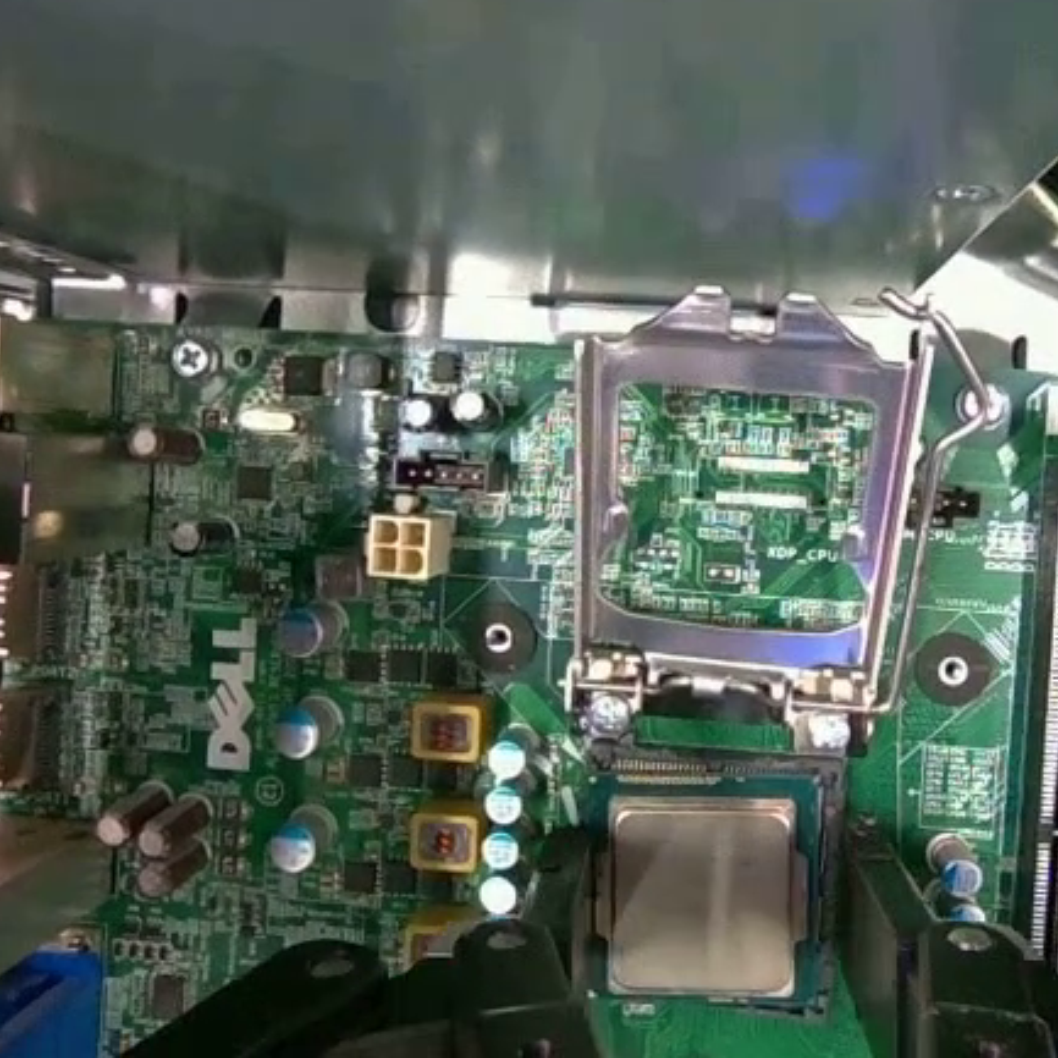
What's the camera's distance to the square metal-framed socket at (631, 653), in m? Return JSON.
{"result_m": 0.157}

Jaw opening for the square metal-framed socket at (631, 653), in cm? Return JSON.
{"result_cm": 4.7}

